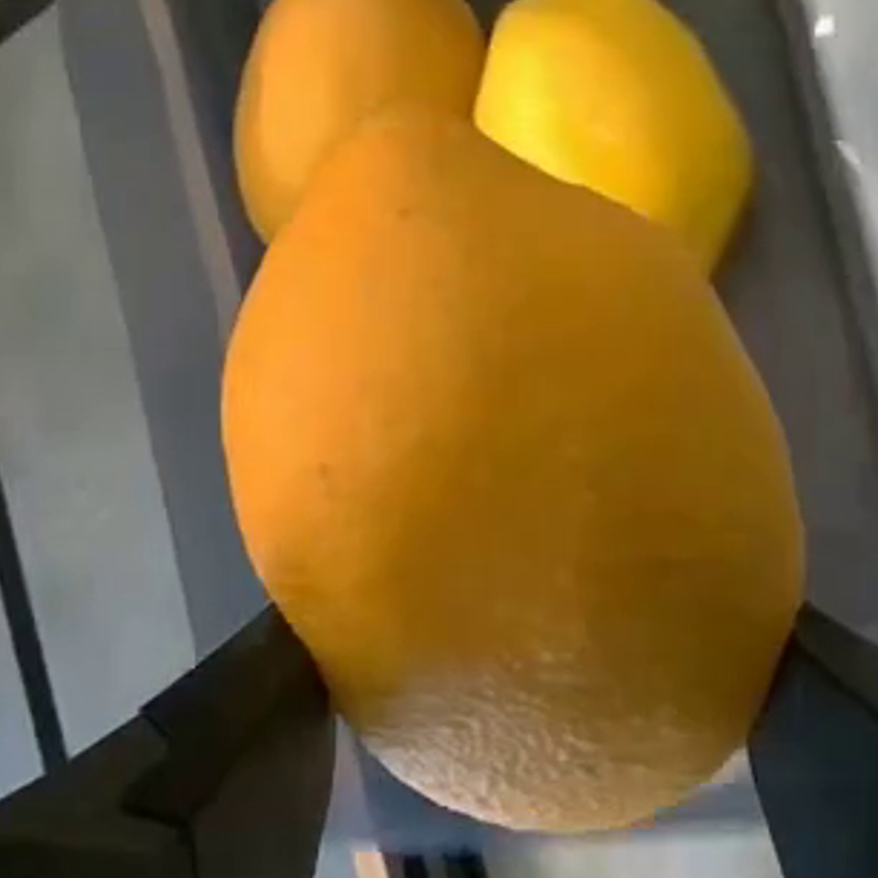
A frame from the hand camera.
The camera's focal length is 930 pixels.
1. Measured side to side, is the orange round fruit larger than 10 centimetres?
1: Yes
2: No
2
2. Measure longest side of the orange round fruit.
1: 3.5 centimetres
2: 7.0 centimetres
2
